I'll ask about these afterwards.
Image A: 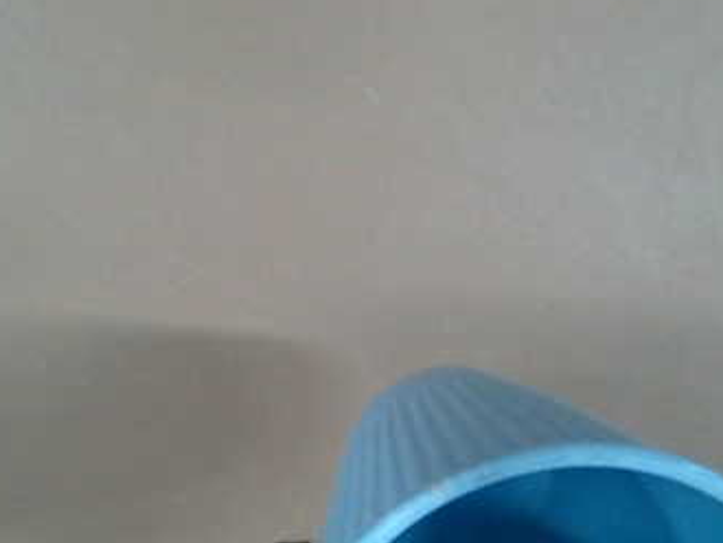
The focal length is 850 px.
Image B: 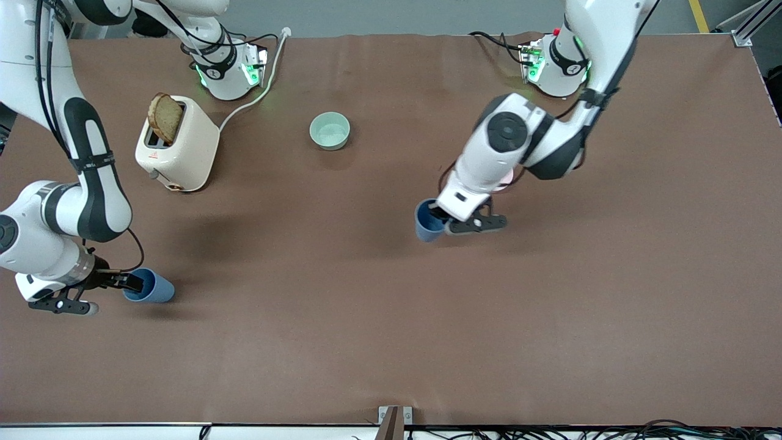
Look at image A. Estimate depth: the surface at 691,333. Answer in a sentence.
The surface at 691,333 sits 0.329 meters from the camera.

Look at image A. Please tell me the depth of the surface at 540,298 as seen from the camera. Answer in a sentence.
The surface at 540,298 lies at roughly 0.319 meters from the camera.

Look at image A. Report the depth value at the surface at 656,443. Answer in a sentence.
The surface at 656,443 is at a depth of 0.331 meters.

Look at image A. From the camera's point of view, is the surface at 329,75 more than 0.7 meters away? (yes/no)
no

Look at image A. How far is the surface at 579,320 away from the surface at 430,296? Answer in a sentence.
Measured in 3D, the distance from the surface at 579,320 to the surface at 430,296 is 0.059 meters.

